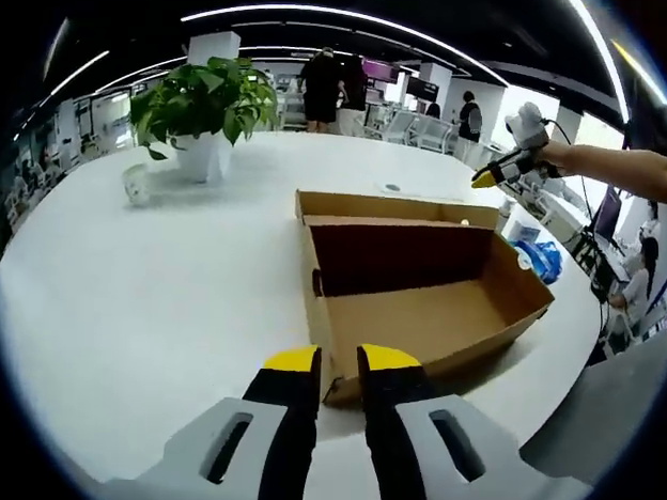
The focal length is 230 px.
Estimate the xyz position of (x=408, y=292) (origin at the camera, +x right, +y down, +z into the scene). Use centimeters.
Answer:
(10.1, 5.7, 28.9)

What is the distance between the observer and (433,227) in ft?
0.841

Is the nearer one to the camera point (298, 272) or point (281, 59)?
point (298, 272)

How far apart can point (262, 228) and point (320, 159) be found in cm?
39.0

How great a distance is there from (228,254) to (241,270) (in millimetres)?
40

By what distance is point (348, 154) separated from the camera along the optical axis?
738 mm

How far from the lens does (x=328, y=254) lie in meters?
0.246

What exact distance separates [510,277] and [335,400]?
28.9 cm

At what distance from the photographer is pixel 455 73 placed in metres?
4.347

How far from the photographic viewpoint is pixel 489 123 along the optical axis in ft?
13.065

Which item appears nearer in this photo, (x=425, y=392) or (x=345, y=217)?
(x=425, y=392)

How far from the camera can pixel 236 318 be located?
22.7cm

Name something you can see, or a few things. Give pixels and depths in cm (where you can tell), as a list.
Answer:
- leafy potted plant (202, 108): 31.3 cm
- small cup (135, 183)

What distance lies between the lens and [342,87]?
2222 mm

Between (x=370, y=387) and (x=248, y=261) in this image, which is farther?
(x=248, y=261)

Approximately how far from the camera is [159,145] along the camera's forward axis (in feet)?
2.269

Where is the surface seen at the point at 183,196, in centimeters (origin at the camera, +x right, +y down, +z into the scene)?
(-33.2, -11.7, 40.8)

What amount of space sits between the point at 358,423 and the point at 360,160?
0.702 m
